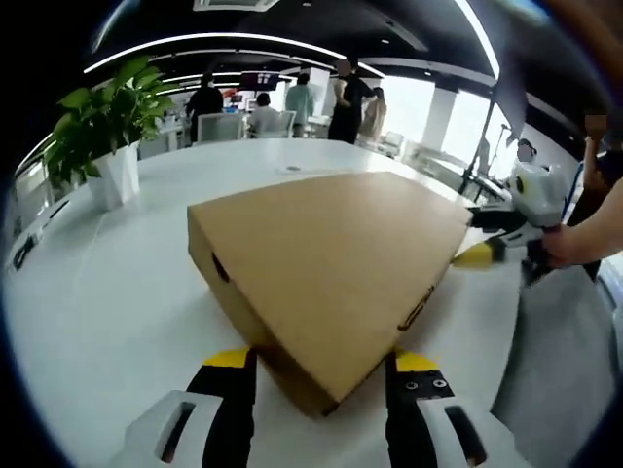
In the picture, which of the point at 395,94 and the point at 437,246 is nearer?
the point at 437,246

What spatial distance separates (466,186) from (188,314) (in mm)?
1282

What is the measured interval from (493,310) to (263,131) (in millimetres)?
2723

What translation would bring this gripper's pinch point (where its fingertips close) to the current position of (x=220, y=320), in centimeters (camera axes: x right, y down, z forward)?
(-8.8, 1.0, 3.8)

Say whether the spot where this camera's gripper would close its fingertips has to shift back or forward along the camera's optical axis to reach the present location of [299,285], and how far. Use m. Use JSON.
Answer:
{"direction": "back", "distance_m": 0.036}

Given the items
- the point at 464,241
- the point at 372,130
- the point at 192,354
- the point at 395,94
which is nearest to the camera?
the point at 192,354

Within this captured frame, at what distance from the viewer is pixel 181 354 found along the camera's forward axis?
0.126m

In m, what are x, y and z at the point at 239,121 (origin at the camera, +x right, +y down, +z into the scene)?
(-0.781, -1.256, 1.565)

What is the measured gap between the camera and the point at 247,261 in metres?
0.093

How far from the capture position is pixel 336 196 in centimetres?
16.2

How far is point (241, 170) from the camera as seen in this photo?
0.476m

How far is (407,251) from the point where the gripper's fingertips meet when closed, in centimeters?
7.8

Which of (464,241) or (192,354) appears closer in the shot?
(192,354)

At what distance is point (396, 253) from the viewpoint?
12.0 cm

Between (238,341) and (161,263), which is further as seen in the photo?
(161,263)

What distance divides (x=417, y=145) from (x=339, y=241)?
197.05 inches

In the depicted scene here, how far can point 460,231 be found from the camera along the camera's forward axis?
0.175 m

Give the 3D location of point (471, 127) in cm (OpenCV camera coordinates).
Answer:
(313.8, -261.8, 282.2)

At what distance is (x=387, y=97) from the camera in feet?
12.597

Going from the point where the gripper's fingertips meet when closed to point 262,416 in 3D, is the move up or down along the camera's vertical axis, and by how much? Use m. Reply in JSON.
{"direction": "down", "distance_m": 0.064}

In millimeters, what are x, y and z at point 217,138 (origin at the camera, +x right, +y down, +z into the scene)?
(-1013, -1108, 1595)

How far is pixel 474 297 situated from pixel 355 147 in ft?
3.475

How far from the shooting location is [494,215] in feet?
0.698

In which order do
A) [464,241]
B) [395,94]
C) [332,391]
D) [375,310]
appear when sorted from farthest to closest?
[395,94], [464,241], [375,310], [332,391]

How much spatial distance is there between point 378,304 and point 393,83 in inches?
223.78

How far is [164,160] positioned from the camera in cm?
54.3

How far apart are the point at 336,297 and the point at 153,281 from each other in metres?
0.214
